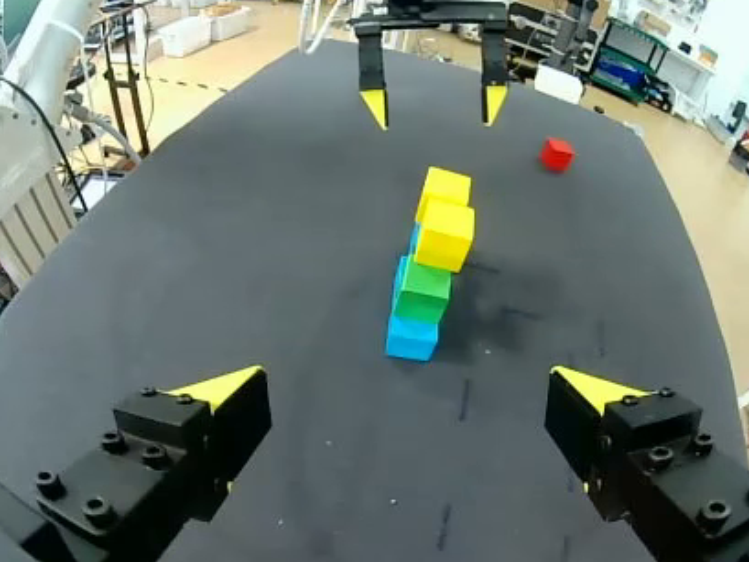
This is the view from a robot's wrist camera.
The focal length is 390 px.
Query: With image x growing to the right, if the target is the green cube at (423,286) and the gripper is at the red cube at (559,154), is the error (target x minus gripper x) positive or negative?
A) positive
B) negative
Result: B) negative
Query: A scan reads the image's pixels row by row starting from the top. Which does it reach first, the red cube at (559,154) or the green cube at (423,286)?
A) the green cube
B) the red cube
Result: B) the red cube
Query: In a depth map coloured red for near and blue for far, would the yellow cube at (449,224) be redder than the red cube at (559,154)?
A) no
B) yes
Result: B) yes
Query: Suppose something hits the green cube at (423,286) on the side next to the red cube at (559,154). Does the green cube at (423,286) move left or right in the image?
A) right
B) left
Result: B) left
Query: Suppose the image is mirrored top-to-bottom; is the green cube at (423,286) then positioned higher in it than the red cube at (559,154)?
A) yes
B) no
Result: A) yes
